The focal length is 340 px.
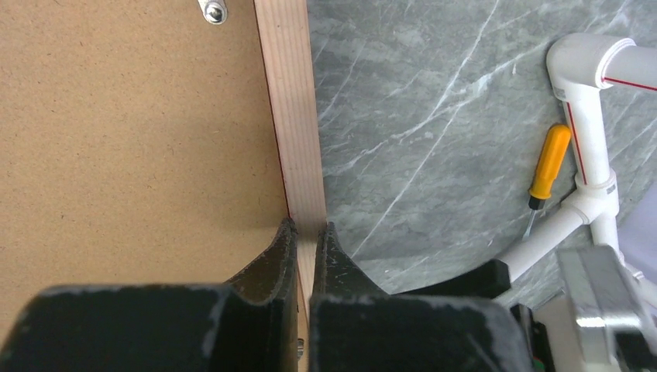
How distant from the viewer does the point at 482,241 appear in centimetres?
35.4

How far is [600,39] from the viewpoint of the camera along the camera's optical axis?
22.6 cm

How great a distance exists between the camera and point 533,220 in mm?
366

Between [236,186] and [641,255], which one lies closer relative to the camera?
[236,186]

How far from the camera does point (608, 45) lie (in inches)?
8.60

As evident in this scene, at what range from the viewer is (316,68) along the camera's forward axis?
201 mm

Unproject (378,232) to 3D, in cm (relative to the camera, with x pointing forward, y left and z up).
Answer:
(28.9, -4.4, -3.8)

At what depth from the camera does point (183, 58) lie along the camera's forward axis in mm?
156

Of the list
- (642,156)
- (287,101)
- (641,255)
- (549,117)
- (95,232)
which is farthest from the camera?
(641,255)

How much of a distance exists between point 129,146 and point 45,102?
1.44 inches

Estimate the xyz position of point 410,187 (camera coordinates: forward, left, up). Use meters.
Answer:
(0.278, -0.069, 0.000)

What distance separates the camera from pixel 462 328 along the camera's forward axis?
0.03 meters

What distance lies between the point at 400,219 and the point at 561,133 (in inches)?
6.49

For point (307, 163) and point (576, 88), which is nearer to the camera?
point (307, 163)

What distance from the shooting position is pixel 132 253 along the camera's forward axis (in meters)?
0.19

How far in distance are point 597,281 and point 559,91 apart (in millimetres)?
182

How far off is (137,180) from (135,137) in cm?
2.4
